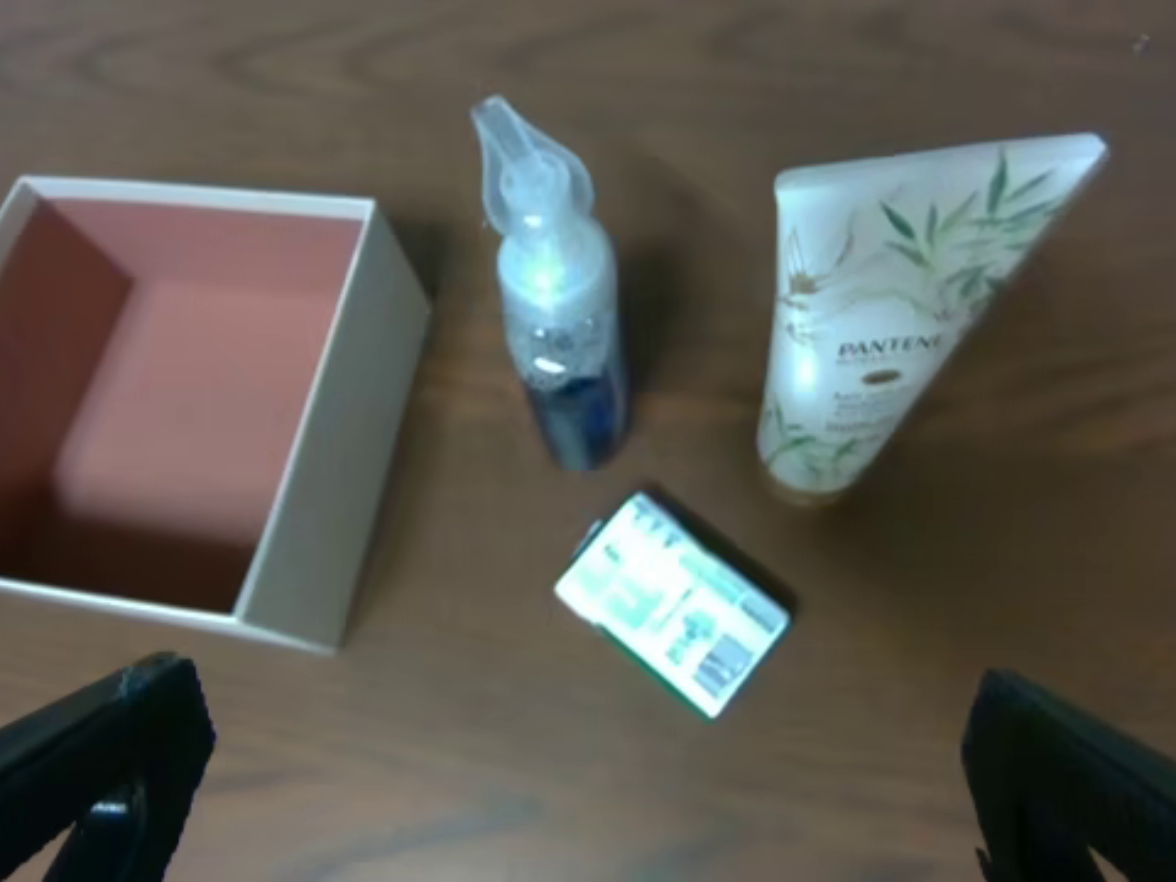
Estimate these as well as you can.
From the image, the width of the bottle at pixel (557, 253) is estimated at 4.4 centimetres.
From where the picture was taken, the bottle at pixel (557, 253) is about 27.6 centimetres away.
